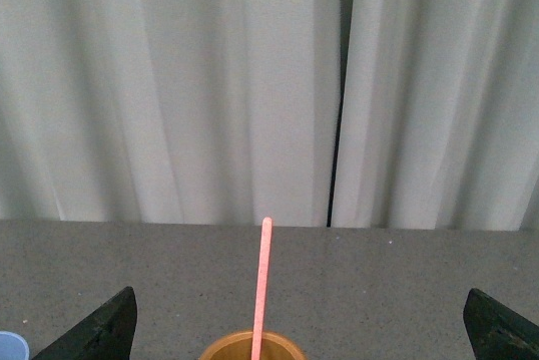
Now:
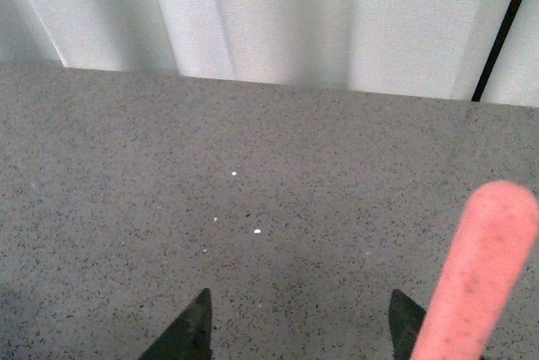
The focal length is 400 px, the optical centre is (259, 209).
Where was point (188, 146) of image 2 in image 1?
[160, 261]
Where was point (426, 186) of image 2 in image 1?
[300, 270]
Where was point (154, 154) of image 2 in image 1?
[138, 267]
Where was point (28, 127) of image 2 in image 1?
[43, 258]
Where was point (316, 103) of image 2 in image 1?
[236, 233]
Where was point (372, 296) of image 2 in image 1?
[275, 324]
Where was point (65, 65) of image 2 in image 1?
[62, 219]
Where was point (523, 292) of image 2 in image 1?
[350, 313]
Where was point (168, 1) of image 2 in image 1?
[144, 178]
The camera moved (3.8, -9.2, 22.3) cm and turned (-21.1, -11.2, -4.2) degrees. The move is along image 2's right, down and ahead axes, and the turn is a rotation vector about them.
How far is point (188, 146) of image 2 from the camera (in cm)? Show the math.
Match in image 1: (160, 261)
Lens distortion: small
Without the rotation = (160, 261) rotated by (21.1, 11.2, 4.2) degrees = (242, 107)
Shift in x = 242 - 188 = 54 px
Pixels from centre = 242 - 259 = -17 px
Depth = (focal length × move right - pixels from centre × move ahead) / shift = (400 × 3.8 - (-17) × 22.3) / 54 = (1520 - (-379.1)) / 54 = 1899.1 / 54 = 35.2 cm
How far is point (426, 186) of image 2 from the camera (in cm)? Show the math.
Match in image 1: (300, 270)
Lens distortion: small
Without the rotation = (300, 270) rotated by (21.1, 11.2, 4.2) degrees = (384, 126)
Shift in y = 126 - 186 = -60 px
Pixels from centre = 126 - 209 = -83 px
Depth = (focal length × move down - pixels from centre × move ahead) / shift = (400 × (-9.2) - (-83) × 22.3) / (-60) = (-3680 - (-1850.9)) / (-60) = -1829.1 / (-60) = 30.5 cm
